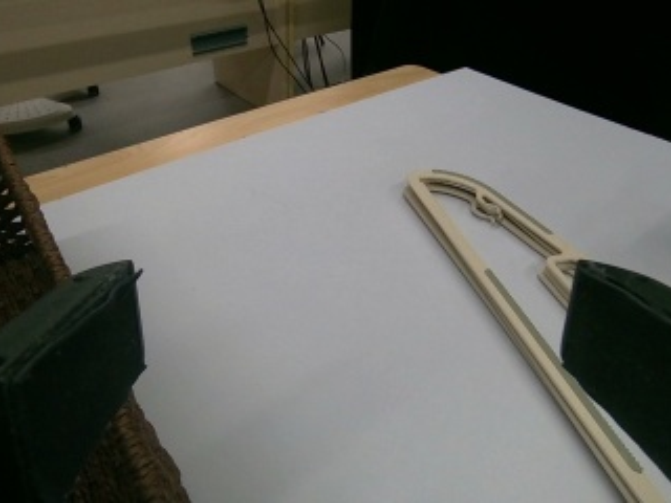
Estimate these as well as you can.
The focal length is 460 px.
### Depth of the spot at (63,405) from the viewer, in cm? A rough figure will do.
I'd say 6 cm.

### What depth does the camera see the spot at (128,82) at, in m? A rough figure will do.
It's roughly 2.07 m from the lens.

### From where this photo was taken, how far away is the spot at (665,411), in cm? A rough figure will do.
Close to 7 cm.

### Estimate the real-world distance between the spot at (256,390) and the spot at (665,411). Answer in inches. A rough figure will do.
9 in or so.

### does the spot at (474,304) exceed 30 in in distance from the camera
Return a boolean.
false

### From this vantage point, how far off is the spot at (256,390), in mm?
That's 269 mm.

